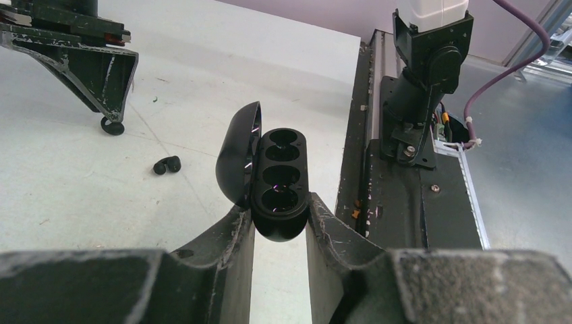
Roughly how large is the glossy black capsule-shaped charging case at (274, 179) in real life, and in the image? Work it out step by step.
Physical size: about 4.4 cm
Opposite edges: (224, 142), (308, 204)
Apparent size = sqrt((308 - 224)^2 + (204 - 142)^2) = 104 px
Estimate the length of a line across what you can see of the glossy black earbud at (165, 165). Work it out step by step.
Physical size: about 2.7 cm
Opposite edges: (153, 168), (180, 163)
Apparent size = sqrt((180 - 153)^2 + (168 - 163)^2) = 27 px
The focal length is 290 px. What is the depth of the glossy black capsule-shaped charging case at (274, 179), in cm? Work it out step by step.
Depth = focal length * physical size / apparent size = 290 * 4.4 / 104 = 12.3 cm
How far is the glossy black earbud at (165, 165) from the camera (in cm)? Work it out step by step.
Depth = focal length * physical size / apparent size = 290 * 2.7 / 27 = 29.0 cm
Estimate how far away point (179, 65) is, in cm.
43.7
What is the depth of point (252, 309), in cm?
22.4
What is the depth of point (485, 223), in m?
0.316
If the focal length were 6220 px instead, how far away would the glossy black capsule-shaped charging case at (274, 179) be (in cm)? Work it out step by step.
Depth = focal length * physical size / apparent size = 6220 * 4.4 / 104 = 263.2 cm
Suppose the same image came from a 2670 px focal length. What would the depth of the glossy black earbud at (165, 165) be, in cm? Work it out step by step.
Depth = focal length * physical size / apparent size = 2670 * 2.7 / 27 = 267.0 cm
